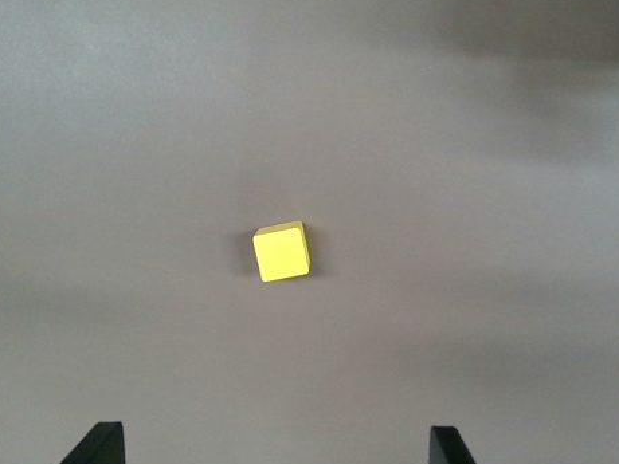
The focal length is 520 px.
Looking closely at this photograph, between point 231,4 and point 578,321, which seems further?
point 578,321

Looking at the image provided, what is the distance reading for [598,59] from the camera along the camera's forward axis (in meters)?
0.53

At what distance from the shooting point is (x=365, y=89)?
54.4 cm

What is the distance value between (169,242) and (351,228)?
20.1cm

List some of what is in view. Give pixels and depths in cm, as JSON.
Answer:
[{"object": "block", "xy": [281, 254], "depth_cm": 52.8}]

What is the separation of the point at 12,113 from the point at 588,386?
71.7 cm

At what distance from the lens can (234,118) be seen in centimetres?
55.3

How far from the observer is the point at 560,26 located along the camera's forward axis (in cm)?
52.8

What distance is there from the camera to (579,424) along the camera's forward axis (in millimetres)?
607

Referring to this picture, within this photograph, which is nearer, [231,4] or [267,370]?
[231,4]

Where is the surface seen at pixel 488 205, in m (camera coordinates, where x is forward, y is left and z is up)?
(0.563, -0.194, 0.028)

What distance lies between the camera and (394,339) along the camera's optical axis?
1.949 feet

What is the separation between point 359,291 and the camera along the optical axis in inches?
23.02

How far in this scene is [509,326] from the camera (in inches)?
23.14

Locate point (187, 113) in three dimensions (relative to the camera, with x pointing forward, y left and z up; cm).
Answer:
(55.3, 12.9, 12.5)

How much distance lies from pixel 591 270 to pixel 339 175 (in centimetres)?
30.2

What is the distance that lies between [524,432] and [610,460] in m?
0.12
